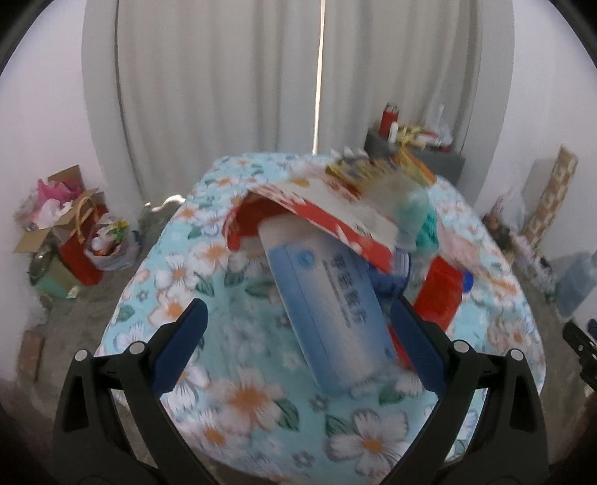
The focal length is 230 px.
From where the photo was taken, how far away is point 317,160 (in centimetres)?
60.7

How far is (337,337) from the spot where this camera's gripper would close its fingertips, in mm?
69

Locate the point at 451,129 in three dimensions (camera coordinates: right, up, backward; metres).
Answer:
(1.127, 0.813, -1.290)

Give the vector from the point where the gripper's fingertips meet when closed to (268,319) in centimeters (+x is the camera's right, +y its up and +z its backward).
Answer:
(-3.3, -4.9, -9.8)

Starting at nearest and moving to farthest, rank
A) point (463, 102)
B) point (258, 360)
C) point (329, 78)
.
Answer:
point (258, 360), point (329, 78), point (463, 102)

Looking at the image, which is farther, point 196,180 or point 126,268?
point 196,180

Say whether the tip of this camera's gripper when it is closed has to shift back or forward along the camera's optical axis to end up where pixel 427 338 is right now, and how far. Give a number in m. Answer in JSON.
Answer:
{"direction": "back", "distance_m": 0.057}

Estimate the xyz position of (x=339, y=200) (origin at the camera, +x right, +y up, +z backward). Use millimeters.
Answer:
(41, 40, -232)

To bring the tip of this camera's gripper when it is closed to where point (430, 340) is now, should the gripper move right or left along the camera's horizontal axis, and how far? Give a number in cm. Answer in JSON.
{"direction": "right", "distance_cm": 5.1}

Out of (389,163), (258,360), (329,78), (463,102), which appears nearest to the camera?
(258,360)

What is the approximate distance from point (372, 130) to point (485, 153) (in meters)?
0.787

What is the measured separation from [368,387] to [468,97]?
1804 mm

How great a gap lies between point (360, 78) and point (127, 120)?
1.373 metres

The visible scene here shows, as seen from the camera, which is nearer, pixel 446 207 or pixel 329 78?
pixel 446 207

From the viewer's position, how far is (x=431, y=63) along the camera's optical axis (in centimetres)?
97.2

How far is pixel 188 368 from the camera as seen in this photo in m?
0.178

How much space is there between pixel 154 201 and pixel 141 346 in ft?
5.681

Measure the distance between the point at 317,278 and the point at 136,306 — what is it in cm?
22.3

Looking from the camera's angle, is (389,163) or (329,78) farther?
(329,78)

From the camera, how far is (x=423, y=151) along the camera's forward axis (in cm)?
105.6

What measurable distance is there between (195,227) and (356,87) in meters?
1.172

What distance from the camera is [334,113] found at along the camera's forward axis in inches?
43.84

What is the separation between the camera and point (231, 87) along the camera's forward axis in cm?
101.2

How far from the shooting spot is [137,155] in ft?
3.737

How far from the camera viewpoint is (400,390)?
0.170m

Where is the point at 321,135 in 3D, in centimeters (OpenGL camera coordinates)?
(12.1, 58.1, -119.7)

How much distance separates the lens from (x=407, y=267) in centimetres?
22.1
